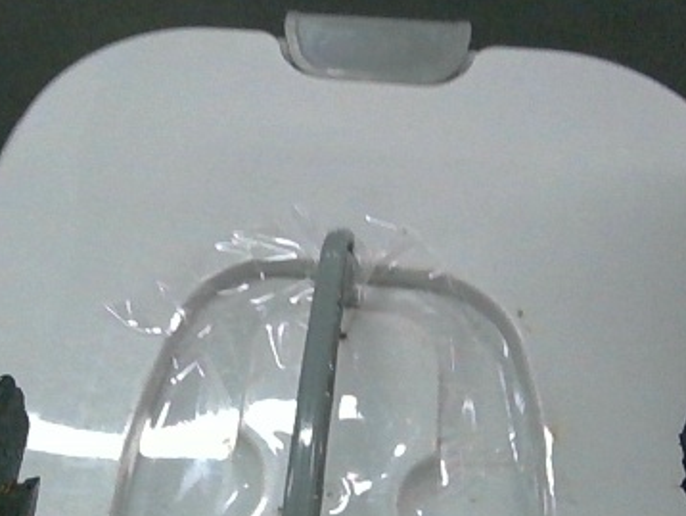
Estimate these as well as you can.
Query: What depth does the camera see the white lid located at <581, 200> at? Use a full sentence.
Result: By my estimate, the white lid located at <581, 200> is 194 mm from the camera.
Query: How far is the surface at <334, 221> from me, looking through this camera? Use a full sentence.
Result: The estimated depth of the surface at <334, 221> from the camera is 199 mm.
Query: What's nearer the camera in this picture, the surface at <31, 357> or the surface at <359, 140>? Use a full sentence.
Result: Between the surface at <31, 357> and the surface at <359, 140>, the one closer to the camera is the surface at <31, 357>.
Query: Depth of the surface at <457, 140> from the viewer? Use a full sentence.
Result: The distance from the camera to the surface at <457, 140> is 202 mm.
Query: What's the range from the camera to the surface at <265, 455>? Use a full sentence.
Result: In this image, the depth of the surface at <265, 455> is roughly 181 mm.
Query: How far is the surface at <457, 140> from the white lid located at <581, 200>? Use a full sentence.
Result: The surface at <457, 140> and the white lid located at <581, 200> are 34 mm apart.
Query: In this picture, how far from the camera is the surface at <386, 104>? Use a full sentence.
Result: The distance from the camera to the surface at <386, 104> comes out to 209 mm.
